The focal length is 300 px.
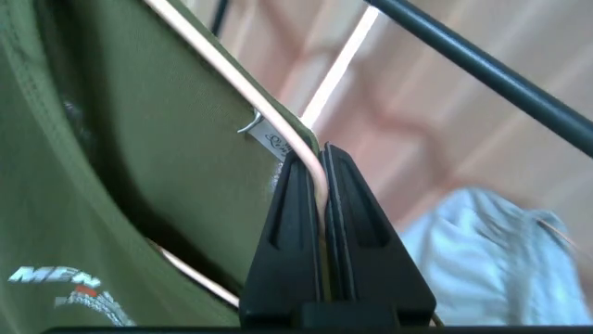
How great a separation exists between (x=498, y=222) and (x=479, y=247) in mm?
41

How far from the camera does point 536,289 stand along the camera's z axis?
1.041ft

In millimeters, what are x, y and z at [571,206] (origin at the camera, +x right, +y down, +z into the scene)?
(386, 55, 409)

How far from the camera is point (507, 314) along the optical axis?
33.3 cm

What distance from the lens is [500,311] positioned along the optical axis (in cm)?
34.2

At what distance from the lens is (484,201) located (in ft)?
1.41

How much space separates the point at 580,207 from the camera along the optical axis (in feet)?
1.32

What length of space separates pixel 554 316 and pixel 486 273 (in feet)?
0.25

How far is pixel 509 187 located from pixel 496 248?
0.388 ft

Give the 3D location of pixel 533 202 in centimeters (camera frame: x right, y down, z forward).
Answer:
(35.1, 5.3, 43.1)

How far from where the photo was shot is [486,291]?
36.4 centimetres

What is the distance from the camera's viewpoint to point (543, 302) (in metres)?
0.31

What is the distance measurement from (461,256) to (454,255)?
11mm

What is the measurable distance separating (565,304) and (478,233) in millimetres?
119

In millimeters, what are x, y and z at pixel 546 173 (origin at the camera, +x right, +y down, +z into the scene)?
(350, 10, 407)

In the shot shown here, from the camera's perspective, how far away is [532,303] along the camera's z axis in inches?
12.37

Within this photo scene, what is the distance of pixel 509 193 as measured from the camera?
0.45 meters
